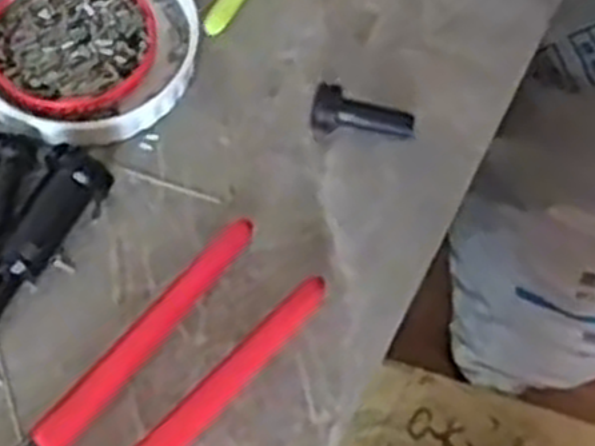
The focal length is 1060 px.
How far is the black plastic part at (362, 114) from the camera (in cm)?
39.2
